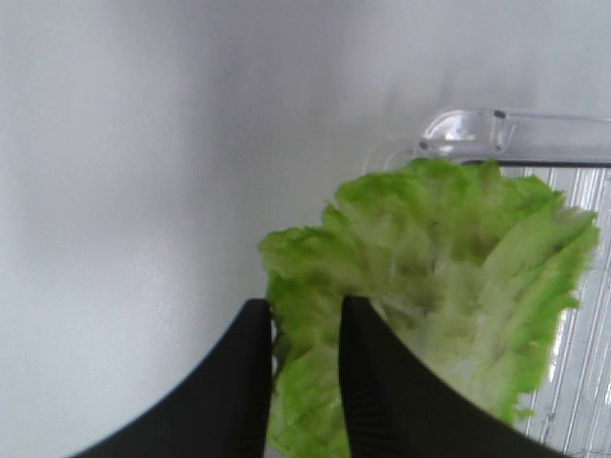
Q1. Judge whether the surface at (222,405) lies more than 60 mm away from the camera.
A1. Yes.

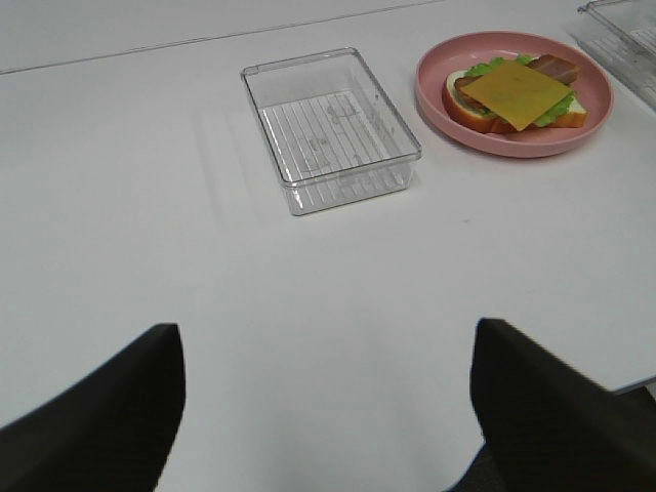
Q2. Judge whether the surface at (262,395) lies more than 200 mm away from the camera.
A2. Yes.

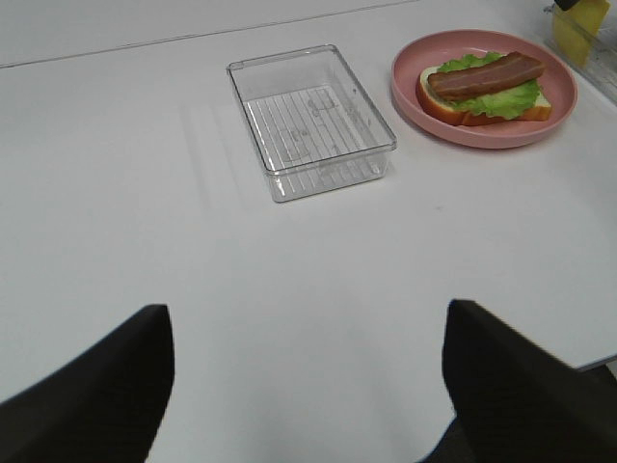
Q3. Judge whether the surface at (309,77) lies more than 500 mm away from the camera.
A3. Yes.

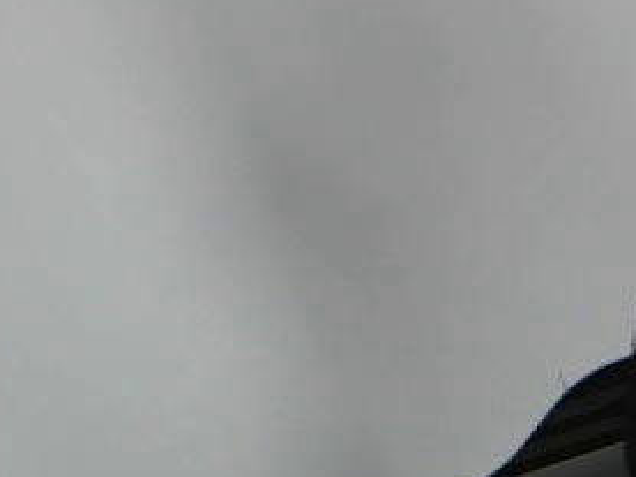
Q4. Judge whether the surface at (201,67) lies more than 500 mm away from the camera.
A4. No.

